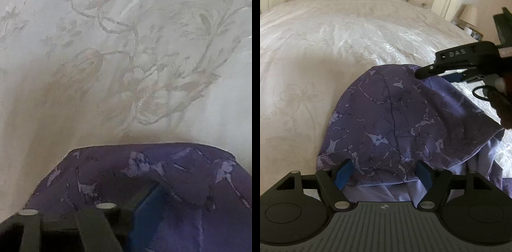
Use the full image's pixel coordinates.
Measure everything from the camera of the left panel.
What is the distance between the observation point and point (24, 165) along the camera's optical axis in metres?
0.251

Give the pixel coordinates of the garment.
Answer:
(179, 186)

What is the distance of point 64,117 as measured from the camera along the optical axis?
0.248 metres

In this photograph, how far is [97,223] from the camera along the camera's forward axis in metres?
0.090

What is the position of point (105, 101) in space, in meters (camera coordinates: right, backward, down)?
(-0.013, -0.229, -0.016)

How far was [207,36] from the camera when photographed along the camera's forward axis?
0.201 metres

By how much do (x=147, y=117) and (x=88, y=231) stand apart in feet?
0.386

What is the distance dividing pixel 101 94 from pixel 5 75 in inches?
6.23

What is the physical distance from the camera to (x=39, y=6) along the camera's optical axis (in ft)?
1.293

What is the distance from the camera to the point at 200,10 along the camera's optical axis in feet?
0.723

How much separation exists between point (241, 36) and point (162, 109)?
0.061 m

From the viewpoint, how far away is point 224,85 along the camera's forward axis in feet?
0.573

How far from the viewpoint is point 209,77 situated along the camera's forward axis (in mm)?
183

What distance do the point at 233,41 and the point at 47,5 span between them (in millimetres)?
261

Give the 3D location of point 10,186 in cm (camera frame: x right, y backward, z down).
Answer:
(-8.6, -24.8, 4.3)
